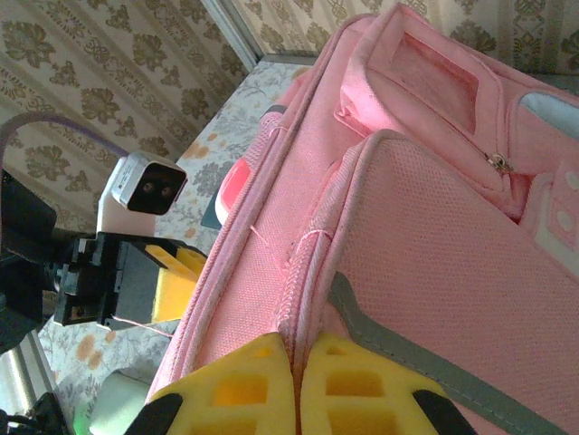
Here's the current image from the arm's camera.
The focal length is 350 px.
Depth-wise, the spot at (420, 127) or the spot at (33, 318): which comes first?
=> the spot at (420, 127)
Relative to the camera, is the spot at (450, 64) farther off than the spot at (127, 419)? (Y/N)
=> N
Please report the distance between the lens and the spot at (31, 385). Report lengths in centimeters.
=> 58 centimeters
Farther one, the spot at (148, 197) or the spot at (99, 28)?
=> the spot at (99, 28)
